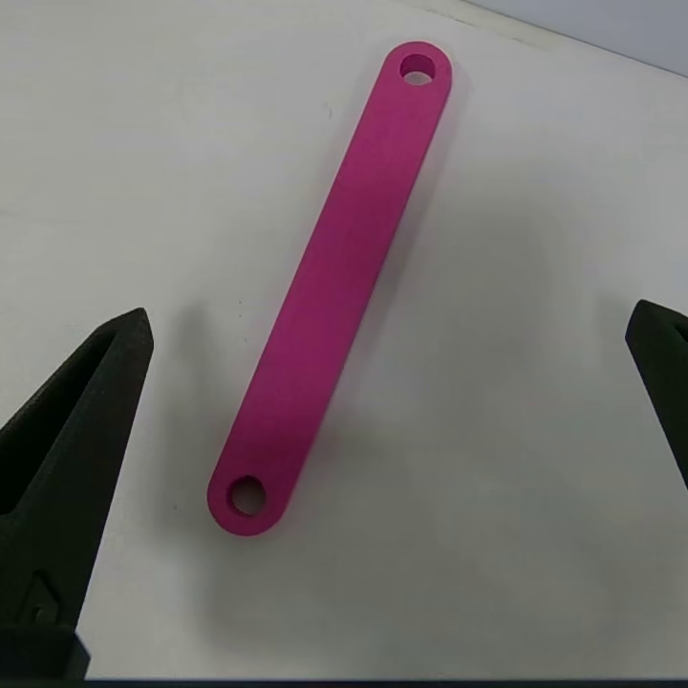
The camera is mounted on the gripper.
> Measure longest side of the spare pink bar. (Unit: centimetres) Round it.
13
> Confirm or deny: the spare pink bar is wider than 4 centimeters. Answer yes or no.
No
